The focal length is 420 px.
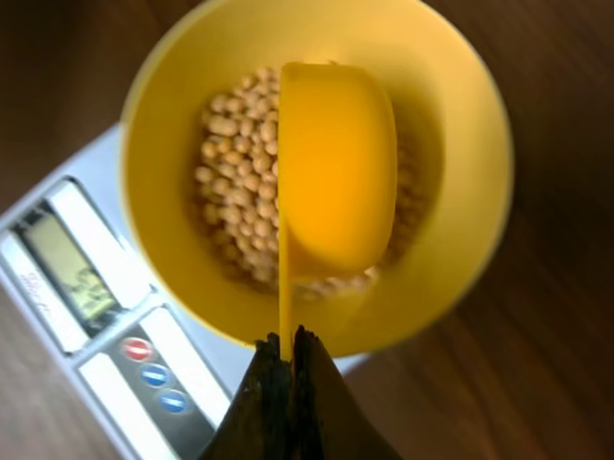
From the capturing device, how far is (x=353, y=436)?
58mm

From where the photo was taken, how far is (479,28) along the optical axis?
0.714ft

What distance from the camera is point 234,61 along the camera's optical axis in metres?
0.15

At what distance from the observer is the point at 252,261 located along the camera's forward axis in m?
0.16

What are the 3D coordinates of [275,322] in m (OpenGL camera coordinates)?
(-0.011, -0.031, -0.139)

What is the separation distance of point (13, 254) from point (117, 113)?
0.283 feet

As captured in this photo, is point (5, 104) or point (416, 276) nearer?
point (416, 276)

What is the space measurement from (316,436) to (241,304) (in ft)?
0.29

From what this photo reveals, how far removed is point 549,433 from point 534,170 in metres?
0.13

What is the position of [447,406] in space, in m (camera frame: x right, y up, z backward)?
(0.069, -0.088, -0.210)

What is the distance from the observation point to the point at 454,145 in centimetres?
13.6

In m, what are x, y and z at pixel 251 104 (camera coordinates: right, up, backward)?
(-0.022, 0.049, -0.159)

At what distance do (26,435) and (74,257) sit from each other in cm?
9.9

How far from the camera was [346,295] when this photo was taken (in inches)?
6.23

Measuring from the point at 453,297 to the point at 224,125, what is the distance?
10.0 cm

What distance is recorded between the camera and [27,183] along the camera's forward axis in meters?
0.20

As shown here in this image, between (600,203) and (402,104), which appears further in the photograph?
(600,203)

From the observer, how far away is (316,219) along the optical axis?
0.10 m

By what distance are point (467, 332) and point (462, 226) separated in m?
0.10

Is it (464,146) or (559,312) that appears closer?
(464,146)

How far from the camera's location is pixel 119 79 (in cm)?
20.9
